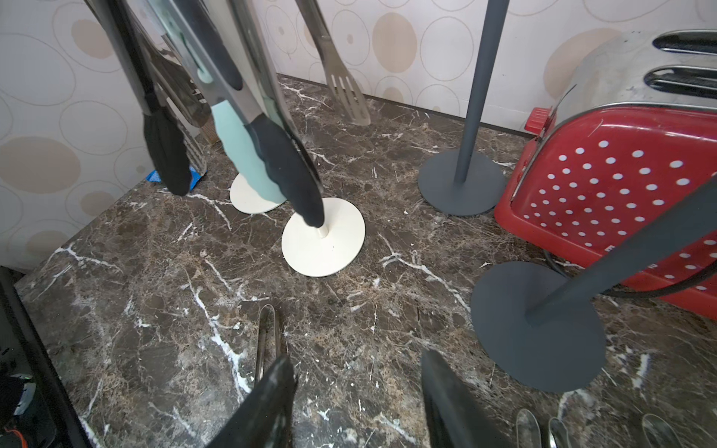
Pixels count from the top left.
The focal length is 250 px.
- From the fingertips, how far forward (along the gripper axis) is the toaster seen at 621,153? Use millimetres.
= 158
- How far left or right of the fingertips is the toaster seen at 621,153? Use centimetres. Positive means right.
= 22.7
